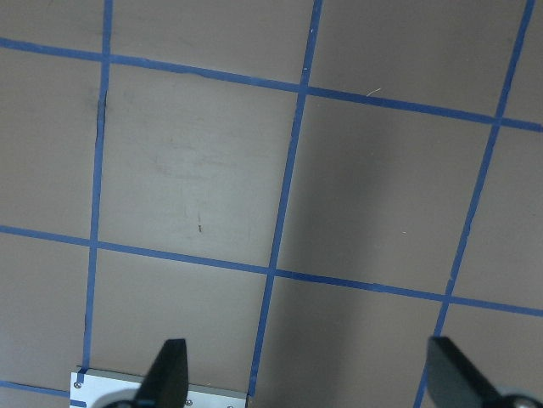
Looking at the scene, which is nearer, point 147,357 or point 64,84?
point 64,84

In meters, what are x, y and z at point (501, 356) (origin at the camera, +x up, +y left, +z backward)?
(-0.216, -0.317, -0.550)

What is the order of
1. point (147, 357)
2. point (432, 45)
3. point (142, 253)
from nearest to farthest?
point (432, 45) < point (142, 253) < point (147, 357)

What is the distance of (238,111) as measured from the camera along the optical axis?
1.585 feet

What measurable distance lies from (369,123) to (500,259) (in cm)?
25.3

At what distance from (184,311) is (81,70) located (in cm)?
33.7

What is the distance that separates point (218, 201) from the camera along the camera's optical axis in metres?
0.508

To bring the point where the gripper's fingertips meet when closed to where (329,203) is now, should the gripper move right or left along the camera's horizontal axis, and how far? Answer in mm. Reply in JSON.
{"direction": "right", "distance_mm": 58}

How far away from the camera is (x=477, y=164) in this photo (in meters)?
0.492

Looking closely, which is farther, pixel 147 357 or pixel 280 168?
pixel 147 357

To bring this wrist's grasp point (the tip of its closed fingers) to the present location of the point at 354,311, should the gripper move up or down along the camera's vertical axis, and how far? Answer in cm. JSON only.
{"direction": "down", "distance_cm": 9.0}

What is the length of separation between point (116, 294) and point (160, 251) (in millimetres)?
91

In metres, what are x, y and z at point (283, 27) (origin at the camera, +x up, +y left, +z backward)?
(0.206, -0.010, -0.461)

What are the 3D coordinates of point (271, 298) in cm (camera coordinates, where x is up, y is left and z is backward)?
(-13.0, 0.5, -53.6)

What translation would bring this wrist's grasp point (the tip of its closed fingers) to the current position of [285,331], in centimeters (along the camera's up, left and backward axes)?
(-11.9, -0.2, -38.6)

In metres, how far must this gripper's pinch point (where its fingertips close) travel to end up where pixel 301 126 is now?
0.360

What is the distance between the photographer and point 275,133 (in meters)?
0.488

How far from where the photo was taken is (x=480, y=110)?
0.478 meters

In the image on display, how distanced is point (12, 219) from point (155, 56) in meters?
0.289

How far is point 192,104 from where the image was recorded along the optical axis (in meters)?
0.482

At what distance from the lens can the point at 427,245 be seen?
1.693 ft

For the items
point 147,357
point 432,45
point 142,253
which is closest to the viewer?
point 432,45

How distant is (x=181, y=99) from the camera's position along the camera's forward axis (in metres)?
0.481

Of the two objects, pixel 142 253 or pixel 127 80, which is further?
pixel 142 253

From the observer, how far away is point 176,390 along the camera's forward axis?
13.0cm

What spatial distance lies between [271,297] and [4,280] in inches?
14.51

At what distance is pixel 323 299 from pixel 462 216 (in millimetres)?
212
